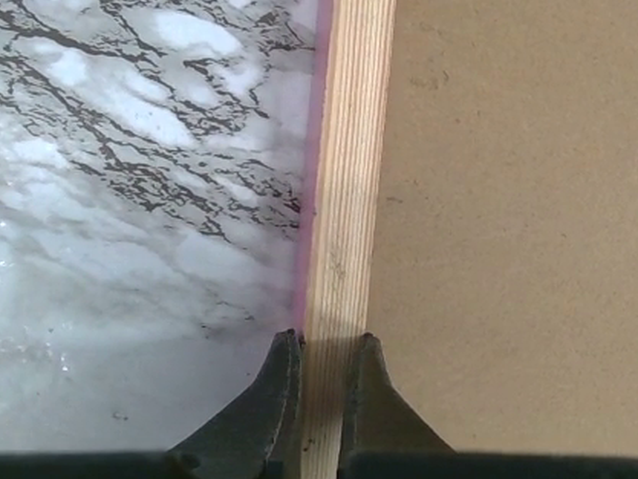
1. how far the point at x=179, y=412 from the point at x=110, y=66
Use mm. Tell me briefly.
~85 millimetres
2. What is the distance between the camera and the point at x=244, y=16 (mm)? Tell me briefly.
154 millimetres, roughly.
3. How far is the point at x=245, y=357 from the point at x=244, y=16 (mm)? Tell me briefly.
I'd say 87 millimetres.
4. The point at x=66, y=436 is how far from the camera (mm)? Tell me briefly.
It's about 144 millimetres away.
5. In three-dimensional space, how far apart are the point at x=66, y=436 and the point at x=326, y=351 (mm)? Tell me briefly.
Close to 65 millimetres.
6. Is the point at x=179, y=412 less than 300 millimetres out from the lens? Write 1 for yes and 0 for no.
1
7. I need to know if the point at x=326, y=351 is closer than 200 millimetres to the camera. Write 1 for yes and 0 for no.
1
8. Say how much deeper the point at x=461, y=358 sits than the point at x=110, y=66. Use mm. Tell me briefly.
The gap is 29 millimetres.
